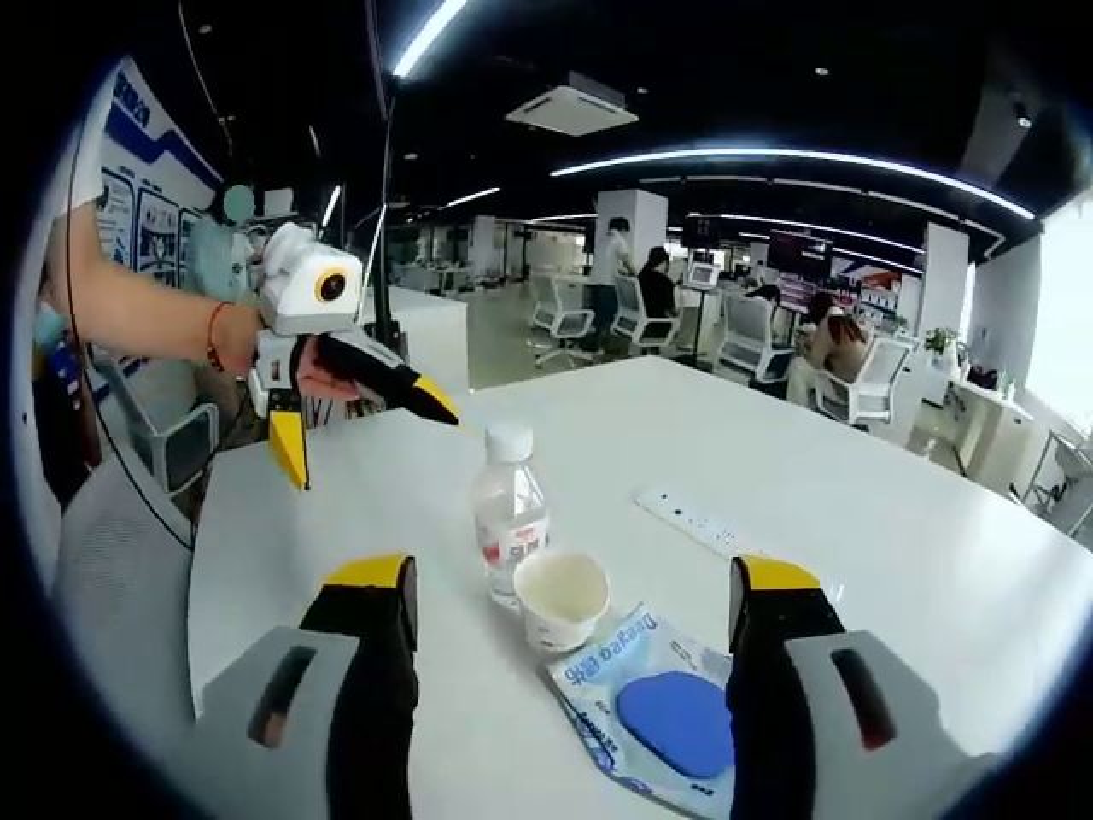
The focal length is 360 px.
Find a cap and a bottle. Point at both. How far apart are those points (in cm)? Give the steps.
Cap: pixel (509, 439), depth ≈ 23.6 cm
Bottle: pixel (506, 496), depth ≈ 24.5 cm
Gap in the image plane ≈ 4.2 cm
Depth gap = 24.5 - 23.6 = 0.9 cm
Total distance = √(gap in the image plane² + depth gap²) = √(4.2² + 0.9²) = 4.3 cm
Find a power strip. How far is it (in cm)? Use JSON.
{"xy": [661, 503], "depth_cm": 44.8}
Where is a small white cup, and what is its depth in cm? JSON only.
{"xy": [564, 590], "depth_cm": 22.9}
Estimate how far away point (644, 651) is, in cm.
23.4
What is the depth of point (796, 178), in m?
3.694
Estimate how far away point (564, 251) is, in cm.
529.0
